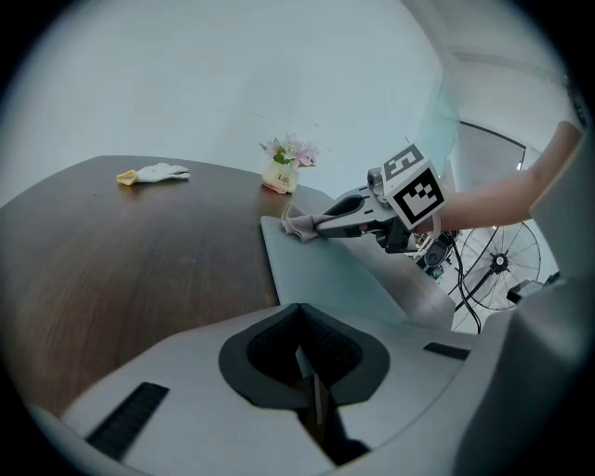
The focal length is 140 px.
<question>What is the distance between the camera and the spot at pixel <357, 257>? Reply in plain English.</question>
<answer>Close to 27.3 cm.</answer>
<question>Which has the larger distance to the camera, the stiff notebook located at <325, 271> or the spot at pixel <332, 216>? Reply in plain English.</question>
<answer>The spot at pixel <332, 216> sits farther back.</answer>
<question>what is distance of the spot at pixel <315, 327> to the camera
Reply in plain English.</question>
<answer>About 8.4 cm from the camera.</answer>
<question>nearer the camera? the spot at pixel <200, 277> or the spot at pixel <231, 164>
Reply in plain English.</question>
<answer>The nearer one is the spot at pixel <200, 277>.</answer>
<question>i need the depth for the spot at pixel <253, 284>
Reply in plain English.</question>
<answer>Somewhere near 14.2 cm.</answer>
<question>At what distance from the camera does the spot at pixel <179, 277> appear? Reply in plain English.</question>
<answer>Looks like 11.0 cm.</answer>
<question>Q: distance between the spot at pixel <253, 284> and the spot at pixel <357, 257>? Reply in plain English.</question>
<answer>Around 21.2 cm, point to point.</answer>
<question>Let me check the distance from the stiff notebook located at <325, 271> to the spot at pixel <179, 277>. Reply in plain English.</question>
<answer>Roughly 16.7 cm.</answer>
